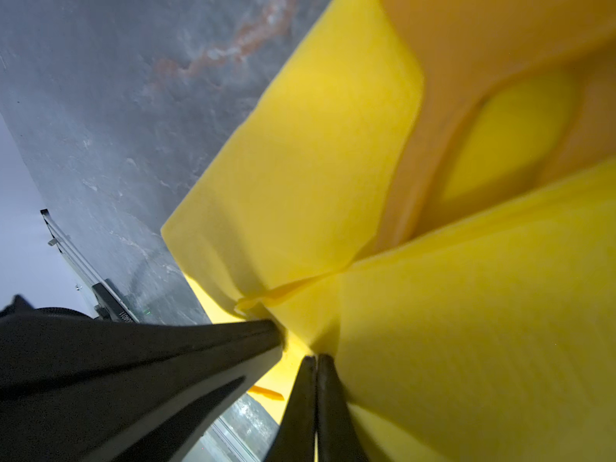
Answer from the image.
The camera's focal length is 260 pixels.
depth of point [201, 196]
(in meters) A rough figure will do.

From the viewpoint of this photo, point [201, 196] is 0.11 m away.

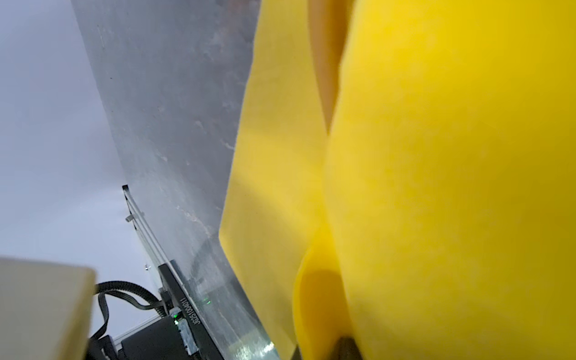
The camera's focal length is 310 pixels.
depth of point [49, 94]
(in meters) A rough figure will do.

From the viewpoint of this photo, point [49, 94] is 0.48 m away.

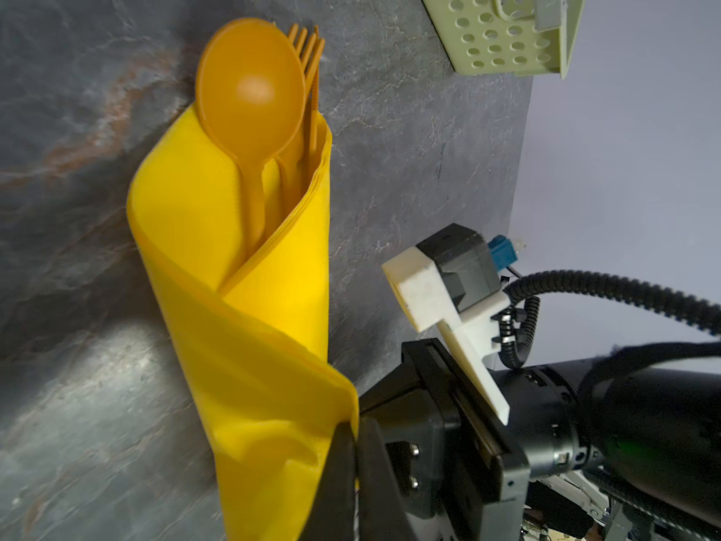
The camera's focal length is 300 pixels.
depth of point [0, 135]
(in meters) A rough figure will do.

From the viewpoint of this photo, point [0, 135] is 0.07 m away.

